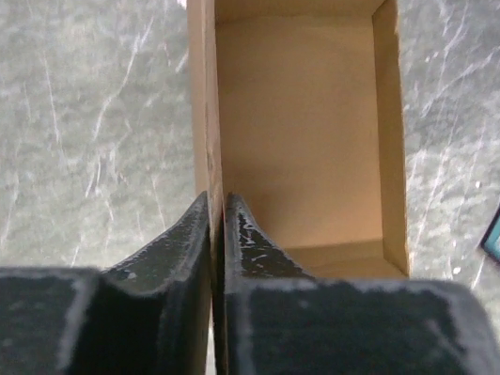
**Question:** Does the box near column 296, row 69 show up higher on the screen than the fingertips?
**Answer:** Yes

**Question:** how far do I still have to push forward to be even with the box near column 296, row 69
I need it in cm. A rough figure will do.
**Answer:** About 25 cm

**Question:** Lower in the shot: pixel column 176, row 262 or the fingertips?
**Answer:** Pixel column 176, row 262

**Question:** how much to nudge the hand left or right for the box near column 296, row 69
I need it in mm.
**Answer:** Right 62 mm

